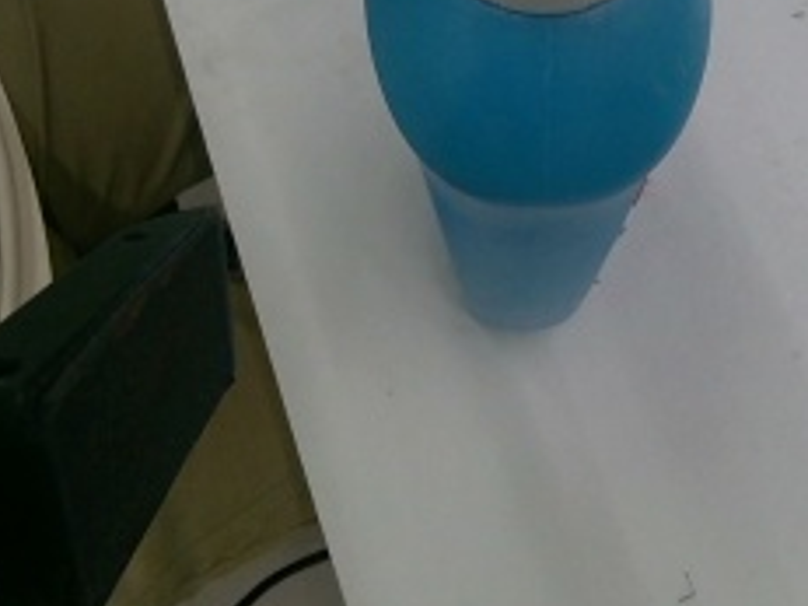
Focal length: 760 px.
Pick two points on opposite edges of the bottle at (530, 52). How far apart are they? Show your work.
Real size ≈ 4.8 cm
Edges: (372, 52), (704, 52)
Size in the image = 704 - 372 = 332 px
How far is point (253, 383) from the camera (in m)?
0.382
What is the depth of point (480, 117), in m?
0.105
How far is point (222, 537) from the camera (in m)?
0.375
